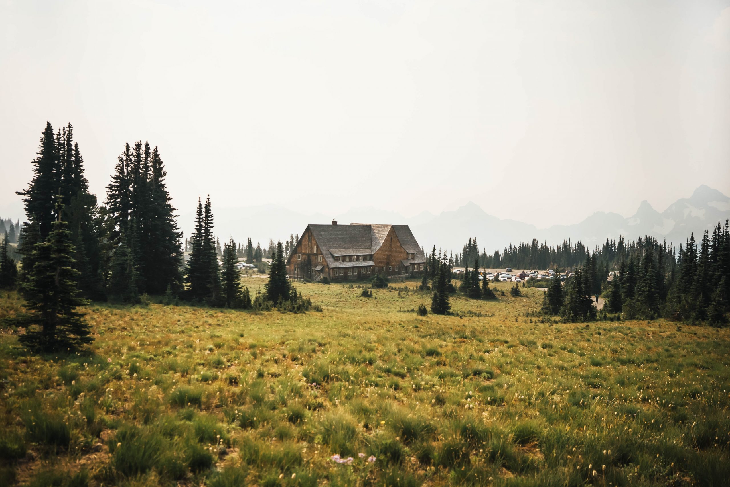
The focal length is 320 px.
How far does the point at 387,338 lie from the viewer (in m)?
15.2

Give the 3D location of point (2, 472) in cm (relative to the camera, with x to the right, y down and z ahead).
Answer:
(-451, 286, 403)

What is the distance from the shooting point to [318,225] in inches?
2788

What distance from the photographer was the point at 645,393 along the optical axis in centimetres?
852

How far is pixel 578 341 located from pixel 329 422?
53.2ft

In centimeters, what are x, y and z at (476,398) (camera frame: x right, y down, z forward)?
(272, 377, 784)

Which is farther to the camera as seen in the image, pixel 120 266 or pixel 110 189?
pixel 110 189

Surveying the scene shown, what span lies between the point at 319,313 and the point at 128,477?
26.0 meters

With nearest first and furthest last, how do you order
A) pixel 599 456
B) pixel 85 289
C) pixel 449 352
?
pixel 599 456, pixel 449 352, pixel 85 289

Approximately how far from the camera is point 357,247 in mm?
73188

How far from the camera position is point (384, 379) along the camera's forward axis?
9125 millimetres

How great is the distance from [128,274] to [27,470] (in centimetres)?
2949

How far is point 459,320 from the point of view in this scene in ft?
93.0

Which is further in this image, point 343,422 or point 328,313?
point 328,313

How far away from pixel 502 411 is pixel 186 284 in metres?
44.1

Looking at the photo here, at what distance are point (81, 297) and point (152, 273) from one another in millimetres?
6377

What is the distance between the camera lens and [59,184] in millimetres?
33719

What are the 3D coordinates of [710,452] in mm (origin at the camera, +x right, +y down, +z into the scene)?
(5626, 3409, 5266)

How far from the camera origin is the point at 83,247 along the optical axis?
1045 inches

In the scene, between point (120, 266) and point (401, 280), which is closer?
point (120, 266)

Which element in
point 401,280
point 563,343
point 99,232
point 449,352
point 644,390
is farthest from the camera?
point 401,280

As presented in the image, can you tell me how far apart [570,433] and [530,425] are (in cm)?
65

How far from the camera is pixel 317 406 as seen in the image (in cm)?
711
